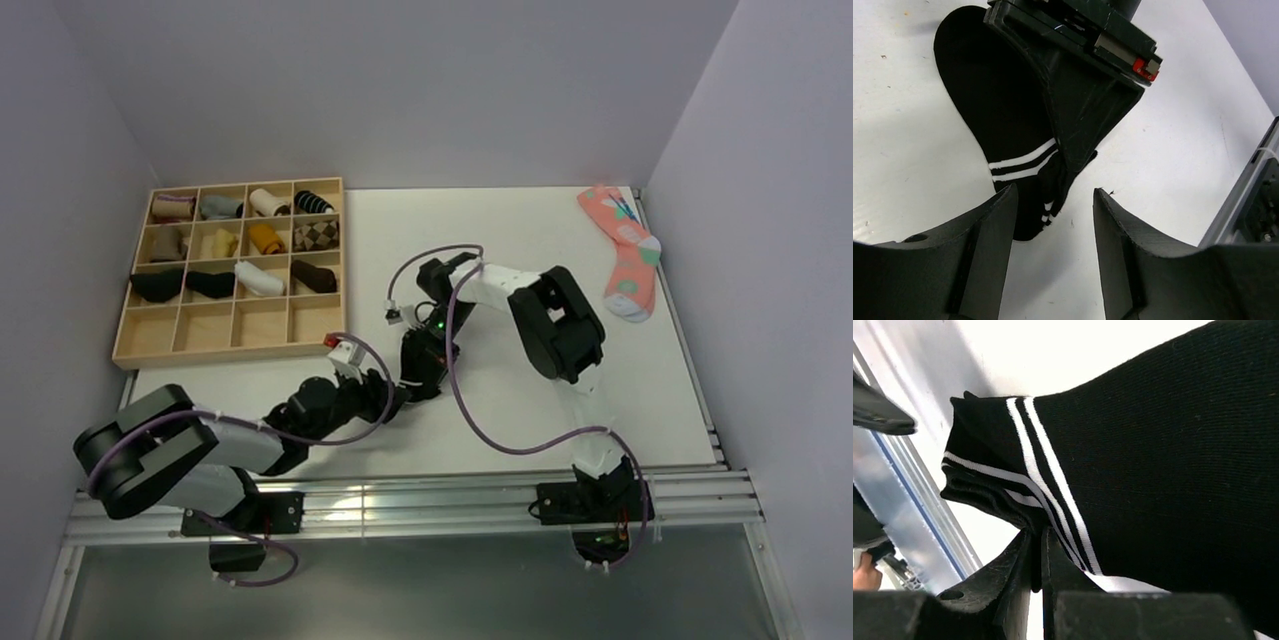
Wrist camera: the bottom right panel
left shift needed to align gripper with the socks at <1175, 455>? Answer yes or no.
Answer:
no
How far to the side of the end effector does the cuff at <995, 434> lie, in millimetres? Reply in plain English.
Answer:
Lining my fingers up with the cuff at <995, 434> takes a sideways move of 18 mm to the left.
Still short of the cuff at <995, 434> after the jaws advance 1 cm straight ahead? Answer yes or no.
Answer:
yes
